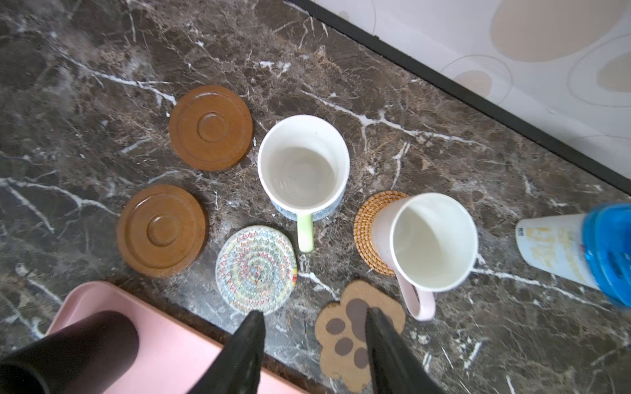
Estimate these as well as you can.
Would lining up on the brown saucer-like disc at (211, 129) mean heading right? (Y/N) Answer: N
What forward distance along the gripper's pointing direction separates the fingertips from the black cylindrical mug (centimeters)? Just the number. Answer: 5.7
Which way is the brown paw-shaped coaster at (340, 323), left or right of the gripper jaws? Answer: right
Work out how far the gripper fingertips are from the pink rectangular tray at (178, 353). (in centimeters) Just the number. Answer: 28.4
Where's the black cylindrical mug relative to the claw, left or right? Answer: left
Which way, up or down in the wrist camera picture, should the jaws move so they point straight at the black cylindrical mug? Answer: down
Give the along-axis distance from the fingertip plane to the brown paw-shaped coaster. (in centimeters) Just the number. Answer: 12.6
